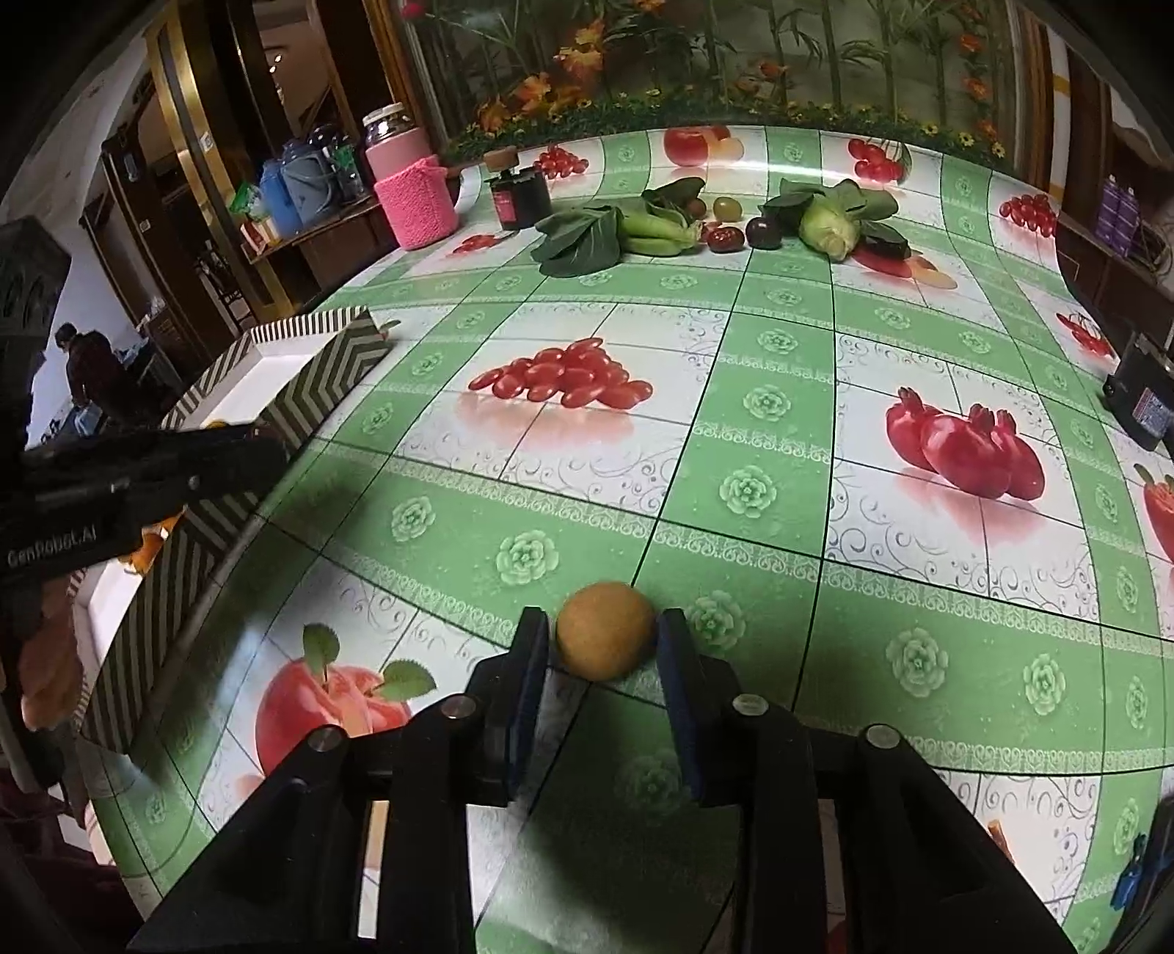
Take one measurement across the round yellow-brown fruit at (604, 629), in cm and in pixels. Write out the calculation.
Actual size ≈ 2.7 cm
Opposite edges: (604, 582), (604, 680)
Size in the image = 680 - 582 = 98 px
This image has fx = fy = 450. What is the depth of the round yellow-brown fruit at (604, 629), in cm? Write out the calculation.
Depth = focal length × actual size / size in the image = 450 × 2.7 / 98 = 12.4 cm
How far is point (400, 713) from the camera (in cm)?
12.5
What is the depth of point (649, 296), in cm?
25.1
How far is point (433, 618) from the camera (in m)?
0.146
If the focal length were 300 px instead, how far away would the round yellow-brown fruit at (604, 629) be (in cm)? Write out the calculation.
Depth = focal length × actual size / size in the image = 300 × 2.7 / 98 = 8.3 cm
